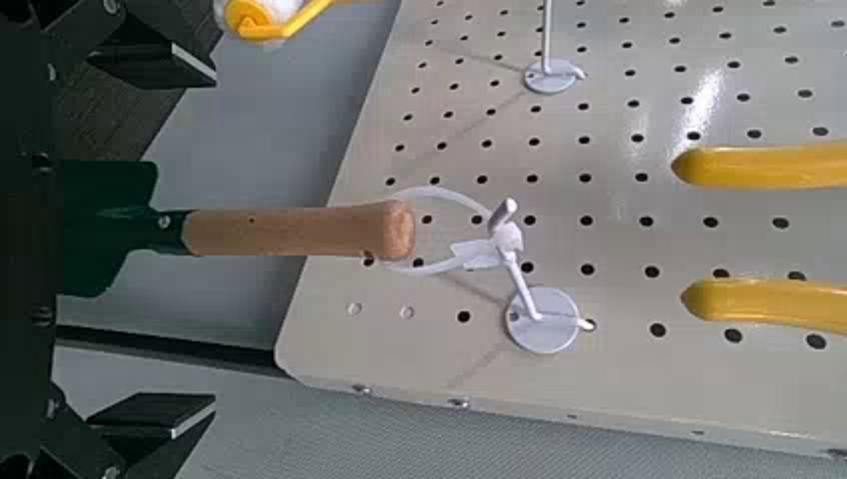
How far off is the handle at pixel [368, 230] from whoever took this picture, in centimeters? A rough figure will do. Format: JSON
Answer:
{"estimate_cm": 14}
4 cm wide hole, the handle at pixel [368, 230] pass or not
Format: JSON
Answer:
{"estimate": true}
